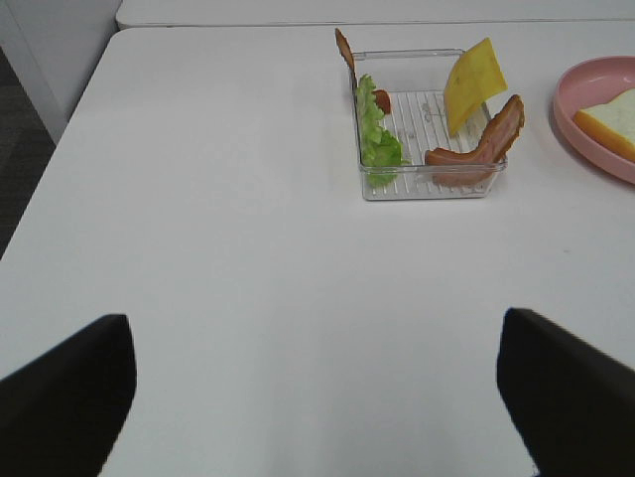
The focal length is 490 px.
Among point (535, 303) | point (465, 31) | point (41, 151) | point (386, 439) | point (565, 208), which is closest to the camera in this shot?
point (386, 439)

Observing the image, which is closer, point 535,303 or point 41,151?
point 535,303

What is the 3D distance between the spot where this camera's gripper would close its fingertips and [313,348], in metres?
0.264

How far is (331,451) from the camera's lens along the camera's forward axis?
0.328 meters

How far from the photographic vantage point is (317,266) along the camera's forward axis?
0.426m

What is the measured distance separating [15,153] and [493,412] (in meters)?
1.640

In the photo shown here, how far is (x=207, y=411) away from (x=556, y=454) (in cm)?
29.2

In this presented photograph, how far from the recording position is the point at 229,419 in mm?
343

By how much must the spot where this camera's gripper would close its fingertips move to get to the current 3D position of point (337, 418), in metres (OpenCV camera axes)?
(0.015, 0.108, 0.221)

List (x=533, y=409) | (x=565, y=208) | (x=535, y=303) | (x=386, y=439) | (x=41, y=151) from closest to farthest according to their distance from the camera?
(x=533, y=409), (x=386, y=439), (x=535, y=303), (x=565, y=208), (x=41, y=151)

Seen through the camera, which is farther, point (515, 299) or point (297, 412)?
point (515, 299)

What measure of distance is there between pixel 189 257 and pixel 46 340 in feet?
0.407

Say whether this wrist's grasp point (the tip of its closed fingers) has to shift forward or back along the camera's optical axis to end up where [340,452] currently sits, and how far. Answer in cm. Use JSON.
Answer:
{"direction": "forward", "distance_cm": 20.7}

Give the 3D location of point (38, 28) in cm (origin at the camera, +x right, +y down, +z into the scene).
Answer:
(-29.3, -19.9, 52.2)

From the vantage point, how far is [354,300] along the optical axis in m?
0.404

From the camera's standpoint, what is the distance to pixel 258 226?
45.6 cm

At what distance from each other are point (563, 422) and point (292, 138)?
46.5cm

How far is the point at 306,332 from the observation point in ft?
1.263

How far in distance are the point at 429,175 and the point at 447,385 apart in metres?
0.188

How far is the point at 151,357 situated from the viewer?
1.224 feet

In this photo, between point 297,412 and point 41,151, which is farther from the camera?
point 41,151

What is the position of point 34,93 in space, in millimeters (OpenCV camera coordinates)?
(-315, -138, 554)

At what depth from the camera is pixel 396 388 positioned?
13.99 inches

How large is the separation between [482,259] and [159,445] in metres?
0.294

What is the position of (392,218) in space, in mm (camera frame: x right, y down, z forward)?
(73, 1, 462)

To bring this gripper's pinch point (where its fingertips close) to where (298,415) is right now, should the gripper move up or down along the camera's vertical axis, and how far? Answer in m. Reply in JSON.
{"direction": "down", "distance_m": 0.107}

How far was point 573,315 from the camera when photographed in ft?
1.294
